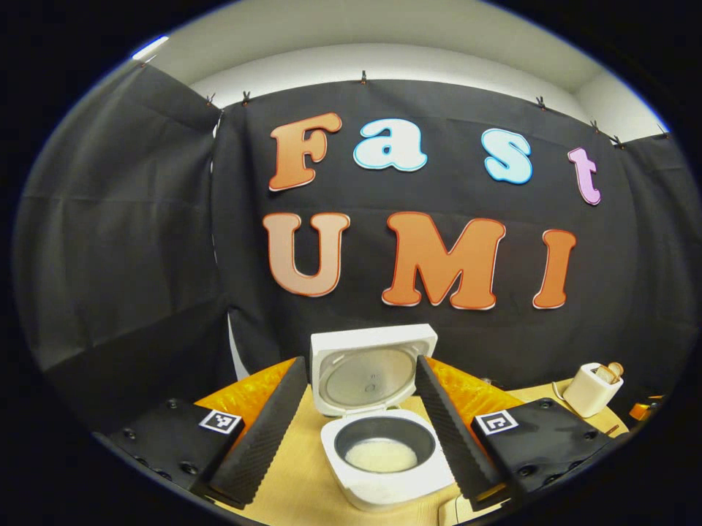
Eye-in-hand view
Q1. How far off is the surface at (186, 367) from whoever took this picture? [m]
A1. 0.560 m

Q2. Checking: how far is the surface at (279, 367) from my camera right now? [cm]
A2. 12.8 cm

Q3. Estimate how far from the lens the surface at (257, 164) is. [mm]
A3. 755 mm

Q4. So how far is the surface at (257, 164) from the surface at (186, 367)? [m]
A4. 0.855 m

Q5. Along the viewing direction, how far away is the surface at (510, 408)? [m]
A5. 0.062 m

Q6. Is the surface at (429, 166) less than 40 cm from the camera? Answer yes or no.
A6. no

